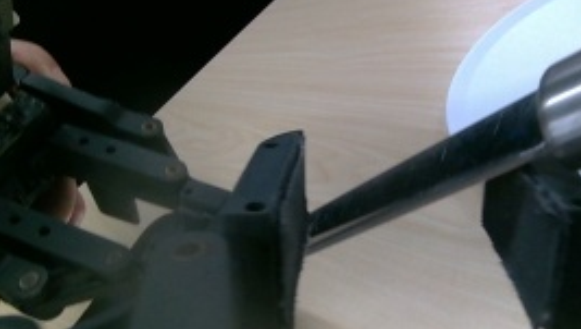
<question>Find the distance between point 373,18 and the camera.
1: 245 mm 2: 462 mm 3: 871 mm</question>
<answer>2</answer>
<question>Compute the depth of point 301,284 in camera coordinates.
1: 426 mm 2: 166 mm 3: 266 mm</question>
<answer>3</answer>
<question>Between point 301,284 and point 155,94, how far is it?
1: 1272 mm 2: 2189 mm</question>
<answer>1</answer>
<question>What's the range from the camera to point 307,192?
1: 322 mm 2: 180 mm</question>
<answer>1</answer>
